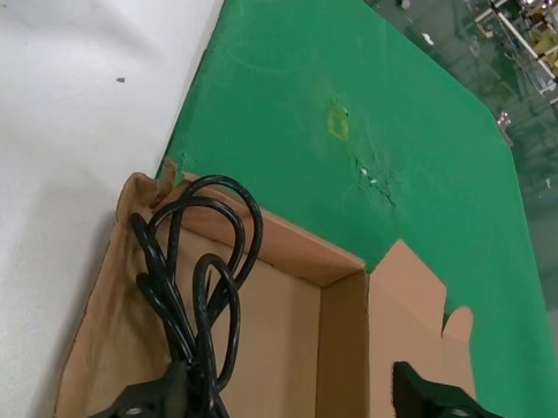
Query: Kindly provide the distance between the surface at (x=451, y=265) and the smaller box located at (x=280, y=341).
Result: 11.6 inches
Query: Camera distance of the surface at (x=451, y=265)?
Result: 22.3 inches
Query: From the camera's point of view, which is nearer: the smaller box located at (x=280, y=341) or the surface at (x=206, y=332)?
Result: The surface at (x=206, y=332)
